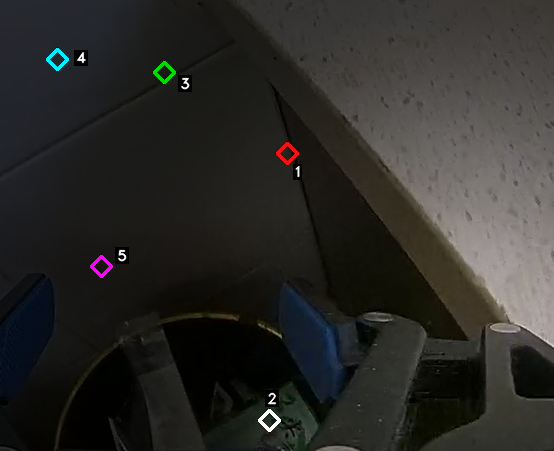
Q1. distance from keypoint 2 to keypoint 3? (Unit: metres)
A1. Around 0.335 meters

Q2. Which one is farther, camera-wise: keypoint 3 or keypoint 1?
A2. Keypoint 1

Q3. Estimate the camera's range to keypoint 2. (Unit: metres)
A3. Around 0.516 meters

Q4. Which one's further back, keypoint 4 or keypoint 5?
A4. Keypoint 5

